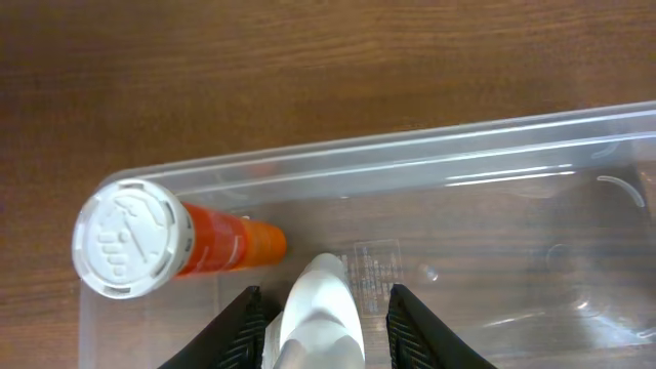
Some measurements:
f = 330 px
What planar nudge makes the fingers point straight at the white cap seen at column 133, row 236?
left: 0.055 m, up: 0.018 m
Teleop check — nudging the hand 0.032 m forward, would it still be short of the orange tube?
yes
The orange tube: left or right of the hand?
left
Along the approach vector, what's the offset from the TCP to the white cap seen at column 133, row 236?
approx. 0.007 m
